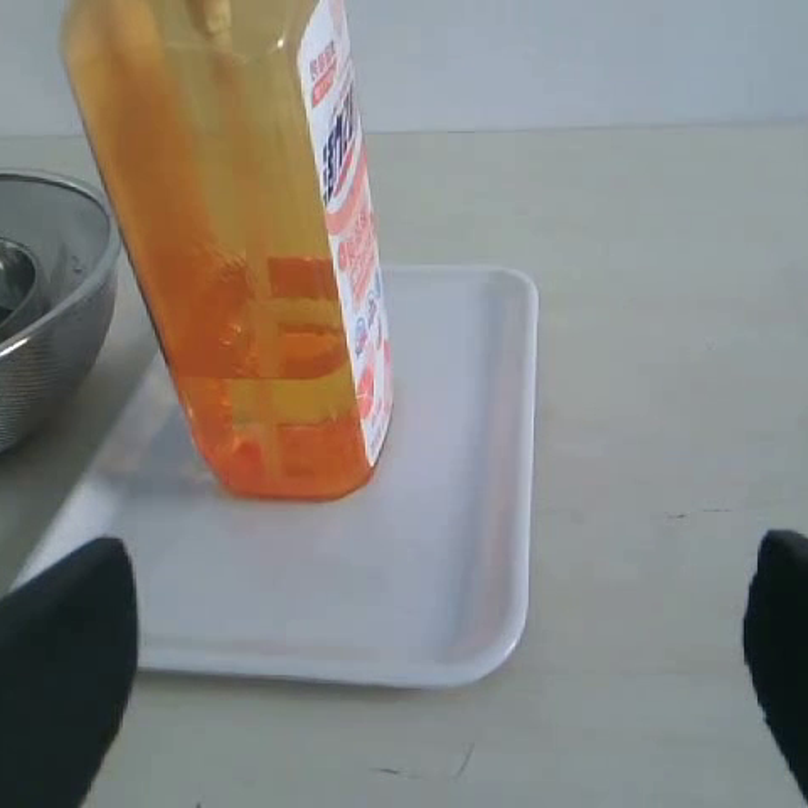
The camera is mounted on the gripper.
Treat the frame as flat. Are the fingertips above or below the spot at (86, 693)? above
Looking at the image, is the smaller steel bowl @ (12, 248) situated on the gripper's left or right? left
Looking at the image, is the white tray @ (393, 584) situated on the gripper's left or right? left
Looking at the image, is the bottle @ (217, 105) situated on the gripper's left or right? left
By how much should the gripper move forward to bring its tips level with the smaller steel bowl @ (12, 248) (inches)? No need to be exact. 12
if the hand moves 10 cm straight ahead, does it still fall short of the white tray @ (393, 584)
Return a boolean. true
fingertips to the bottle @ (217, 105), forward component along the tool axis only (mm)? 165
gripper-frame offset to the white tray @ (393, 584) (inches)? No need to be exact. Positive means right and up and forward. [-1, -5, 7]
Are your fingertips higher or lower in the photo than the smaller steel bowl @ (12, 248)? lower
